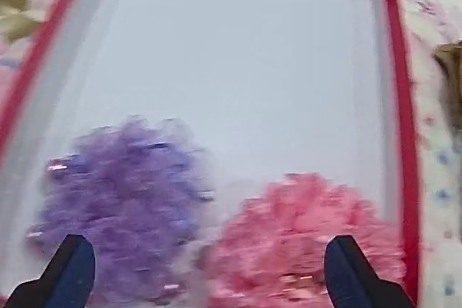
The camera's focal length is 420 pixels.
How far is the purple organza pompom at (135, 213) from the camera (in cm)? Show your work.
Actual size ~ 6.5 cm
Opposite edges: (48, 189), (198, 231)
Size in the image = sqrt((198 - 48)**2 + (231 - 189)**2) = 156 px
Depth = focal length * actual size / size in the image = 420 * 6.5 / 156 = 17.5 cm
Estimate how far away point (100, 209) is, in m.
0.161
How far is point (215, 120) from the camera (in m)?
0.223
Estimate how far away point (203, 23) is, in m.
0.251
